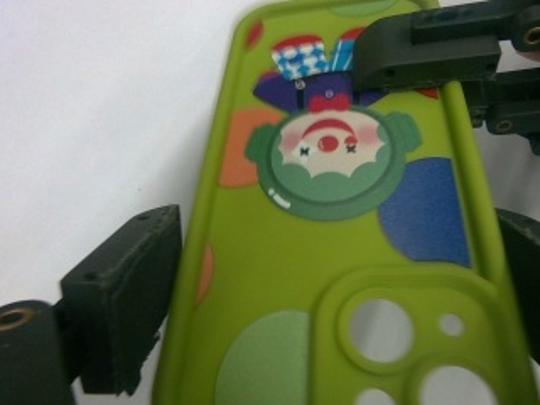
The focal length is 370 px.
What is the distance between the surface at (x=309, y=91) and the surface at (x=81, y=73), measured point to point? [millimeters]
181
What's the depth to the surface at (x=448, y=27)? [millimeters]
87
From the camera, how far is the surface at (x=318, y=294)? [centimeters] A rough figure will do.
7
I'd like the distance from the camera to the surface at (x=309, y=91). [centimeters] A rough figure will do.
10
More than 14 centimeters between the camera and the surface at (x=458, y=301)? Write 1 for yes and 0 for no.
0
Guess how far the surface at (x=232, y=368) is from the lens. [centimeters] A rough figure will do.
7
